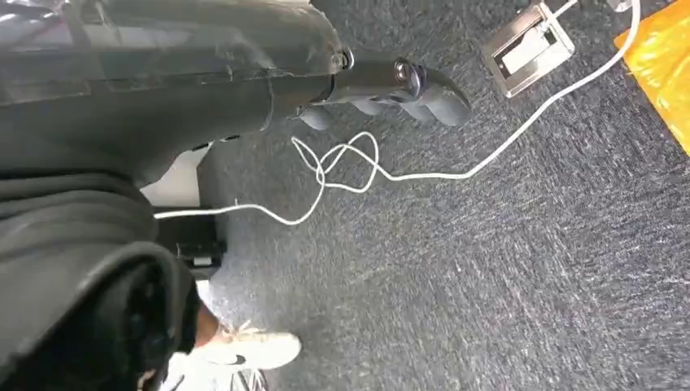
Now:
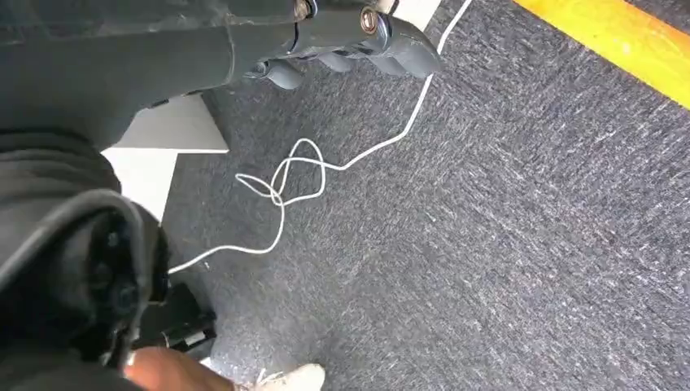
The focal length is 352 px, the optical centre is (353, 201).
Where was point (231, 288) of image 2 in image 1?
[248, 233]
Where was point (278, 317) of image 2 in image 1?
[279, 279]
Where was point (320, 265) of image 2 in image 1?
[334, 255]
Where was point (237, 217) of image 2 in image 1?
[278, 172]
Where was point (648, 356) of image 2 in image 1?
out of view
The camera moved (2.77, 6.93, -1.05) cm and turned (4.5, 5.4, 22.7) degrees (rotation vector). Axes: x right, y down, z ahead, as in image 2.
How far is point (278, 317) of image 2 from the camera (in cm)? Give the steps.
Match in image 1: (279, 279)
Lens distortion: small
Without the rotation = (279, 279) rotated by (-4.5, -5.4, -22.7) degrees = (286, 340)
Shift in y = 340 − 317 = 23 px
Pixels from centre = 340 − 201 = 139 px
Depth = (focal length × move down − pixels from centre × move ahead) ÷ shift = (352 × 6.93 − 139 × (-1.05)) ÷ 23 = (2439.36 − (-145.95)) ÷ 23 = 2585.31 ÷ 23 = 112.4 cm
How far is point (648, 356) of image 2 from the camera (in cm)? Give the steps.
Match in image 1: out of view, so can't triangulate
Depth ≈ 49.1 cm
